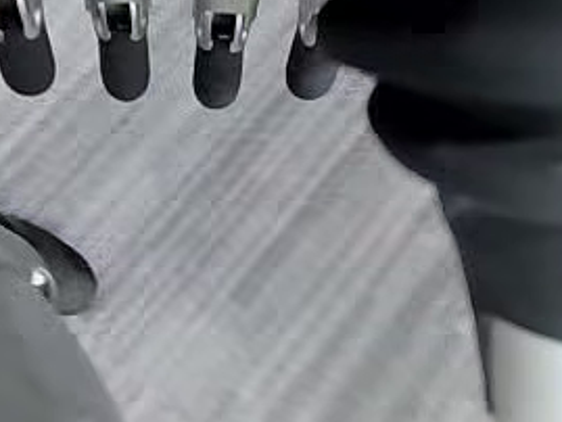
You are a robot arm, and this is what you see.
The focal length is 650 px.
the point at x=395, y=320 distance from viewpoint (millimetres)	721
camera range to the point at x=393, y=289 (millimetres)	718
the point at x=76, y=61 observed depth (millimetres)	585
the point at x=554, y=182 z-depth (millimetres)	96
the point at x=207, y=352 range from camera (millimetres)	626
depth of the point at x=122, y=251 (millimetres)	585
